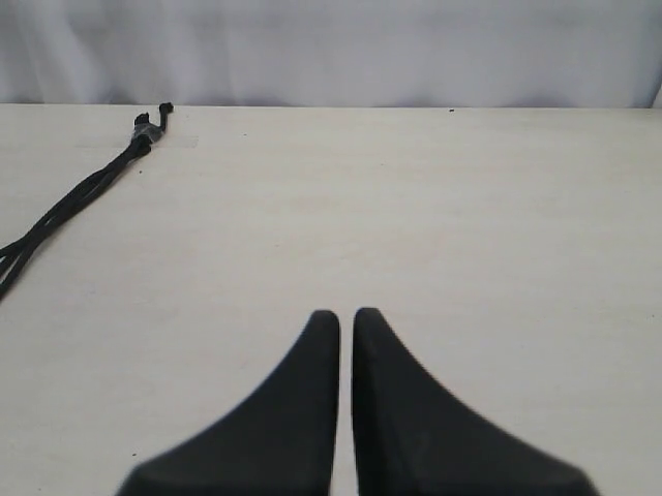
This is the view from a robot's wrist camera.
line length the spot at 167,16 to the spot at 395,252 (inches) = 17.2
farther one between the spot at 37,446 and the spot at 395,252 = spot at 395,252
point-to-point distance the spot at 124,59–the spot at 330,176 (inches) = 13.6
3D distance between the spot at 650,233 and the spot at 37,446 (inches) = 19.7
the spot at 124,59 distance from viewpoint (inches) = 26.7
estimated depth of the spot at 330,176 (inches) = 21.5
depth at the spot at 650,233 (inches) = 18.2
